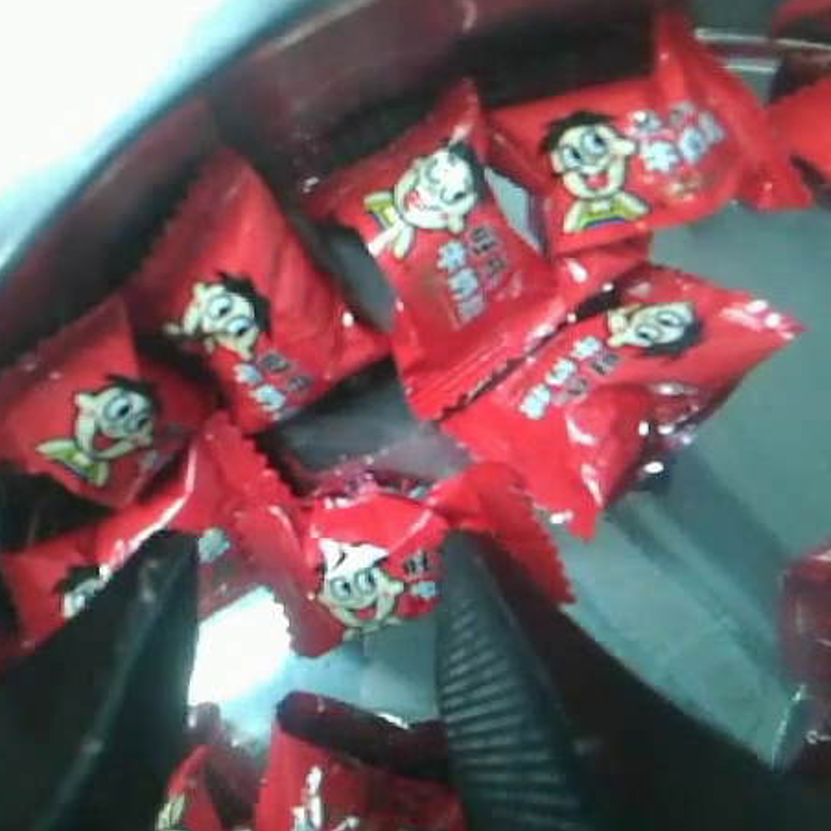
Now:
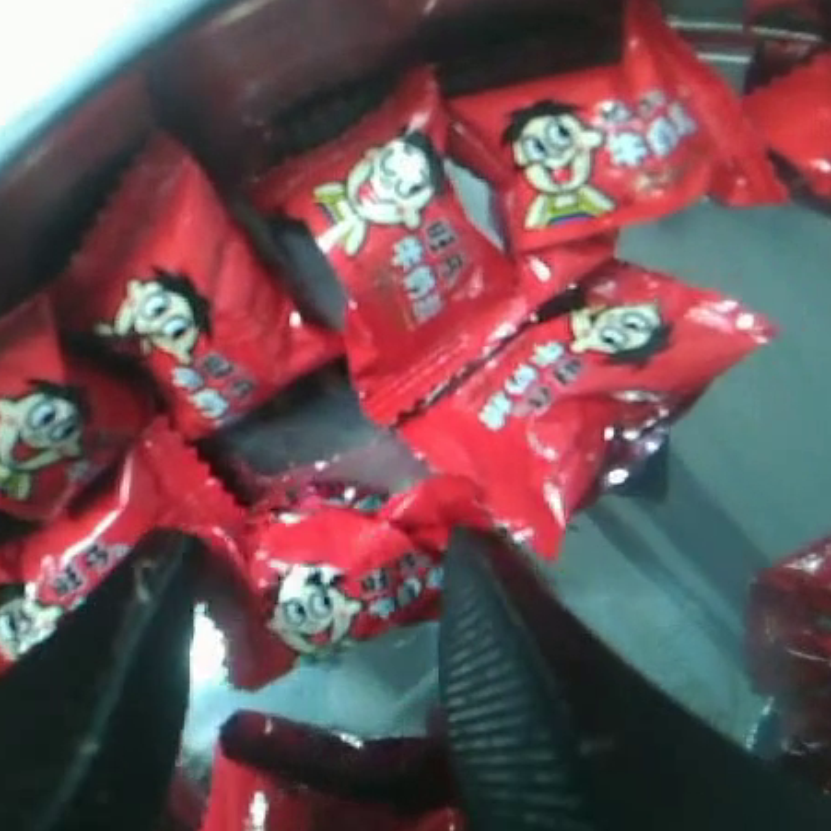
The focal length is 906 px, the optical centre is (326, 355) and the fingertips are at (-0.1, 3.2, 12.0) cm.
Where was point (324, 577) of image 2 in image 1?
[368, 558]
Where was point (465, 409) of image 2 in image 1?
[505, 403]
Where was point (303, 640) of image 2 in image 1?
[349, 614]
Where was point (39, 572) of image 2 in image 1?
[112, 555]
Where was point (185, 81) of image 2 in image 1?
[243, 102]
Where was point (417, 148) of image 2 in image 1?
[460, 158]
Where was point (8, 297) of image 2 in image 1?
[88, 299]
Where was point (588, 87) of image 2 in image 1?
[621, 98]
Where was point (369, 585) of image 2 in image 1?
[410, 567]
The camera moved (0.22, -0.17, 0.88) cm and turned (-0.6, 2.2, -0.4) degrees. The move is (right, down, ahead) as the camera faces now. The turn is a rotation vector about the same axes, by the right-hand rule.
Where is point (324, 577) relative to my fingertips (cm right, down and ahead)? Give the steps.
Same point in image 1: (368, 558)
Lens distortion: small
Corrected for the turn = (368, 558) rotated by (0.6, -2.2, 0.4) degrees = (332, 548)
Parallax in y = 548 - 577 = -29 px
Pixels from centre = 548 - 355 = 193 px
Depth = (focal length * move down - pixels from centre * move ahead) / parallax = (906 * (-0.17) - 193 * 0.88) / (-29) = (-154.02 - 169.84) / (-29) = -323.86 / (-29) = 11.2 cm
Right of the camera = (x - centre x) * depth / focal length = (324 - 326) * 11.2 / 906 = 0.0 cm
Down from the camera = (y - centre y) * depth / focal length = (577 - 355) * 11.2 / 906 = 2.7 cm
Offset = (right, down, depth) - fingertips = (0.0, 2.7, 11.2) - (-0.1, 3.2, 12.0) = (0.1, -0.5, -0.8) cm
Between the fingers? yes
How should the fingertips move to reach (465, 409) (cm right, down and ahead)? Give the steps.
Same point in image 1: (505, 403)
Lens distortion: small
Corrected for the turn = (505, 403) rotated by (0.6, -2.2, 0.4) degrees = (469, 394)
Parallax in y = 394 - 409 = -15 px
Pixels from centre = 394 - 355 = 39 px
Depth = (focal length * move down - pixels from centre * move ahead) / parallax = (906 * (-0.17) - 39 * 0.88) / (-15) = (-154.02 - 34.32) / (-15) = -188.34 / (-15) = 12.6 cm
Right of the camera = (x - centre x) * depth / focal length = (465 - 326) * 12.6 / 906 = 1.9 cm
Down from the camera = (y - centre y) * depth / focal length = (409 - 355) * 12.6 / 906 = 0.8 cm
Offset = (right, down, depth) - fingertips = (1.9, 0.8, 12.6) - (-0.1, 3.2, 12.0) = (2.0, -2.4, 0.6) cm
Between the fingers? no
